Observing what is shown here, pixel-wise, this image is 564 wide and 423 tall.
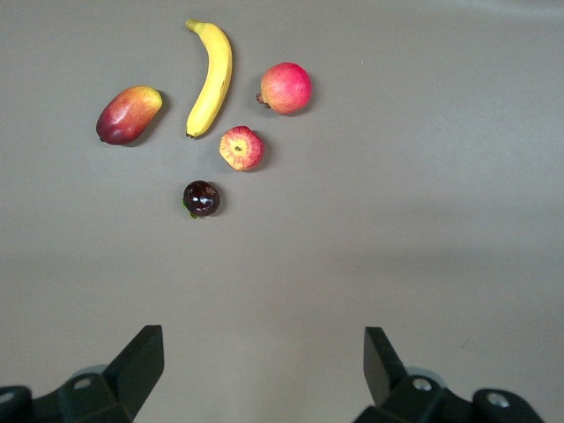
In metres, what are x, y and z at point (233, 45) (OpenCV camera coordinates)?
(-0.085, -0.285, 0.570)

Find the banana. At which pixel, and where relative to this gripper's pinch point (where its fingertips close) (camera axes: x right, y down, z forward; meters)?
[211,78], offset (-0.106, -0.280, 0.378)

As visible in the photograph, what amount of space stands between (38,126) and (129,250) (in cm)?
27.3

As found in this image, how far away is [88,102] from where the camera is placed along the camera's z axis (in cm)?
59.3

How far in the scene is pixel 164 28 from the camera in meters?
0.572

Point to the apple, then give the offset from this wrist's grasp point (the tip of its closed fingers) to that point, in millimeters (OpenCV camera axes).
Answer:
(241, 148), offset (-57, -165, 363)

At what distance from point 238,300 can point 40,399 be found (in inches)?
20.71

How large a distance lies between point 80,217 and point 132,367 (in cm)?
59.5

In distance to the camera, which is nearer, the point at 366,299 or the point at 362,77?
the point at 362,77

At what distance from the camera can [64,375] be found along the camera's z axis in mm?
661

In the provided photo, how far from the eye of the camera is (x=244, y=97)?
57.9 centimetres

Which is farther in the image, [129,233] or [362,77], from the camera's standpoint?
[129,233]

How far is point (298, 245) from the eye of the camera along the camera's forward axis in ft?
1.984

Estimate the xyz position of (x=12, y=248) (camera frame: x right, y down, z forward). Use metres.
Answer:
(-0.509, 0.061, 0.634)

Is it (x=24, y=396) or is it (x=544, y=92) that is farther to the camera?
(x=544, y=92)

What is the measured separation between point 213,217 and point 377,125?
1.061 feet

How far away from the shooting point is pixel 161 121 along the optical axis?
1.941 ft

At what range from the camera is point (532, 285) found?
58.9cm

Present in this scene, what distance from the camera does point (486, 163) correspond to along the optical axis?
1.868 ft
